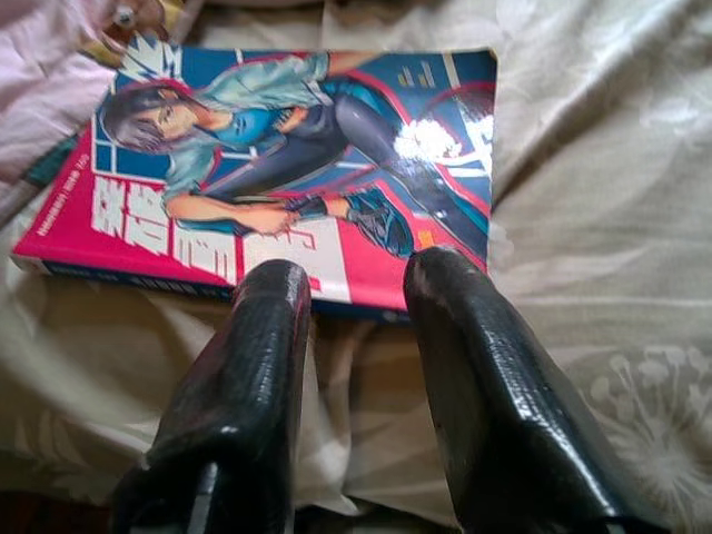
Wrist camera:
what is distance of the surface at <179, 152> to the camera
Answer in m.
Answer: 0.231 meters
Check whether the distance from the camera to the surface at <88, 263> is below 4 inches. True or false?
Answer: false
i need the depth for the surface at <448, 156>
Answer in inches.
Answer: 8.5 inches
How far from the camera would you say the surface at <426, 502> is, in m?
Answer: 0.189 meters
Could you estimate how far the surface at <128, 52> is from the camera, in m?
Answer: 0.262 meters
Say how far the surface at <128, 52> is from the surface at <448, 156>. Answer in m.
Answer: 0.200 meters
